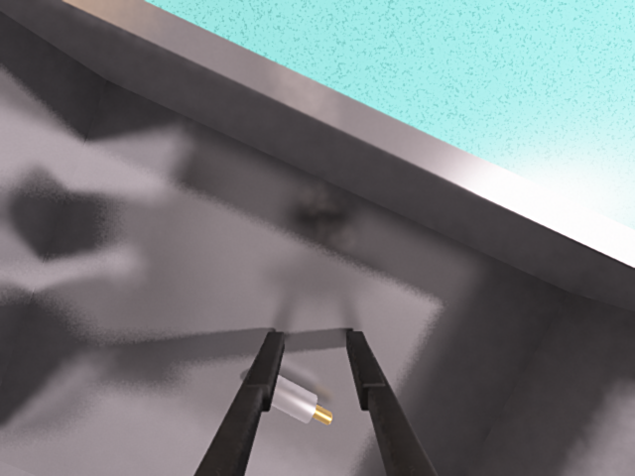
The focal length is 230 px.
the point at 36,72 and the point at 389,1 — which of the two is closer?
the point at 36,72

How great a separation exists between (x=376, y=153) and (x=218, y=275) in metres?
0.097

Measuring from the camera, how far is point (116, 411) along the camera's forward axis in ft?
0.398

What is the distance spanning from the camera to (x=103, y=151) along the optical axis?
11.0cm

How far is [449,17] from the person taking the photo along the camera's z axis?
0.346 feet

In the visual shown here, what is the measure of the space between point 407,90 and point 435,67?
0.053 ft

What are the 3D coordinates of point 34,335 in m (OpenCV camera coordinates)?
(-0.146, 0.051, 0.118)

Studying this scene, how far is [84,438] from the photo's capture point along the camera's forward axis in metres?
0.123

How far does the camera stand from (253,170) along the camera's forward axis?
110mm

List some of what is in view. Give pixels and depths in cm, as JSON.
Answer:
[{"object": "plug", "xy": [299, 402], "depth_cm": 10.8}, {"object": "bin", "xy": [263, 243], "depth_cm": 11.3}]

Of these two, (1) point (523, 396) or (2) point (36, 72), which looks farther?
(1) point (523, 396)

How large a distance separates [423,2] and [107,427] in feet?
0.869

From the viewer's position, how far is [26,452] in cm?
12.4

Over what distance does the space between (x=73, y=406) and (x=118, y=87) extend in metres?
0.164

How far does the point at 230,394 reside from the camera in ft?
0.392

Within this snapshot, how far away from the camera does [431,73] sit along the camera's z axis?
0.353 ft

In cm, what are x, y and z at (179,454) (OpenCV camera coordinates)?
(-7.4, 11.7, 12.3)
